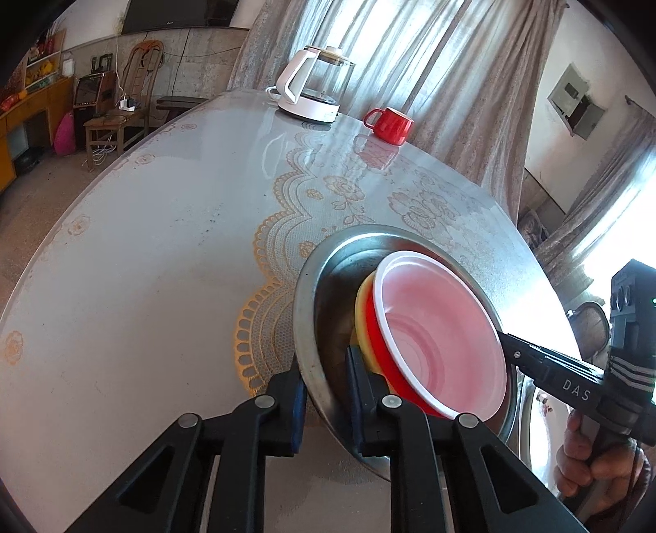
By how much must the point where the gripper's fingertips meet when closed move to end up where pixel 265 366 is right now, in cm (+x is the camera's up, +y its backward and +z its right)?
(-1.3, -1.2, -3.6)

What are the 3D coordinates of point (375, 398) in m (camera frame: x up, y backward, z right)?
(-0.038, -0.080, 0.017)

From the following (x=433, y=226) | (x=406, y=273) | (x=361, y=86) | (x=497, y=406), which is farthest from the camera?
(x=361, y=86)

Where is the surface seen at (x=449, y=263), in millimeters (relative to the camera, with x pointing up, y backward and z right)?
(19, -187, 101)

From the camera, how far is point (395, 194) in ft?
1.18

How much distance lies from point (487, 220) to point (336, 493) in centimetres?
63.6

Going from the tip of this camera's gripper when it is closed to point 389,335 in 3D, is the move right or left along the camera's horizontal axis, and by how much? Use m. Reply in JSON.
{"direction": "right", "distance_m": 0.028}

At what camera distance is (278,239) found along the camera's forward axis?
20.8 cm

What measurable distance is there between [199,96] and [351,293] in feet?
6.66

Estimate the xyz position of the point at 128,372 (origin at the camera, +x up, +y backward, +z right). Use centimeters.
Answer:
(-4.9, -10.5, -11.2)

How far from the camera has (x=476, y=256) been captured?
0.35 m

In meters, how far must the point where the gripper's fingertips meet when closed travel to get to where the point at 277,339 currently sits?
0.04

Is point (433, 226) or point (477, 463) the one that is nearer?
point (477, 463)

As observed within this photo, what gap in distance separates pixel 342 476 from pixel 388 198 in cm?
33.5

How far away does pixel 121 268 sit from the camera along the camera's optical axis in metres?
0.14

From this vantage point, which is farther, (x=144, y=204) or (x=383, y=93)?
(x=383, y=93)

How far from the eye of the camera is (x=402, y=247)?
0.18 meters

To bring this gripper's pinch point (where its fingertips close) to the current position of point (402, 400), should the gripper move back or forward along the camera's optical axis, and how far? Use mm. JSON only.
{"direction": "back", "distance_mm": 56}

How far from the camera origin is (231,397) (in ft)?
0.41

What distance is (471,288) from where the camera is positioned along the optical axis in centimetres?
18.6

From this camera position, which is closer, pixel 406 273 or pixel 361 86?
pixel 406 273

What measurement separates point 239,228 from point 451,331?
188 mm

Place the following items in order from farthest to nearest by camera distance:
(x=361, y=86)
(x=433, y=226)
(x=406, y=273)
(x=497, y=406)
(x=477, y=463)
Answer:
(x=361, y=86) → (x=433, y=226) → (x=406, y=273) → (x=497, y=406) → (x=477, y=463)

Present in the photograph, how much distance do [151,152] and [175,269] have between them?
196 mm

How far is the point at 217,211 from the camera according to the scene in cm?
20.2

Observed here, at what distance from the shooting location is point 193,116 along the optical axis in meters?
0.31

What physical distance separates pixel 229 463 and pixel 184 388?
0.284 feet
